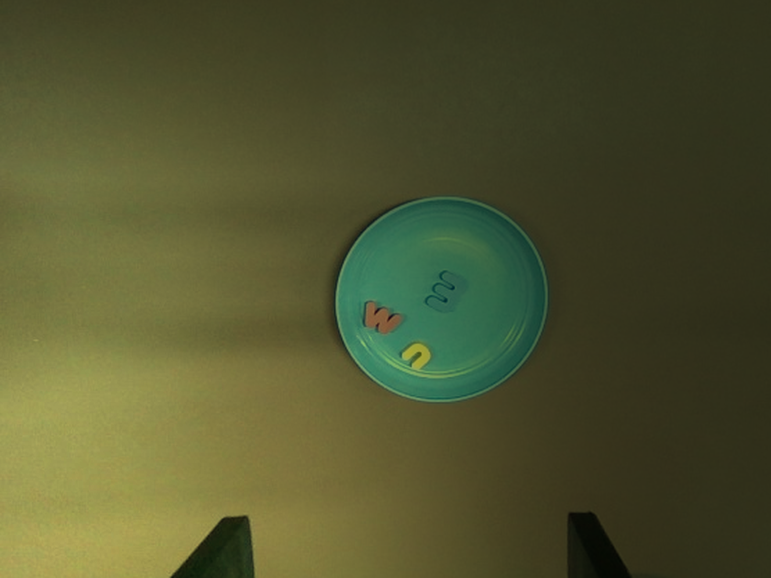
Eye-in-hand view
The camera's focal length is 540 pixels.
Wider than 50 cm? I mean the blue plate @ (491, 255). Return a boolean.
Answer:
False
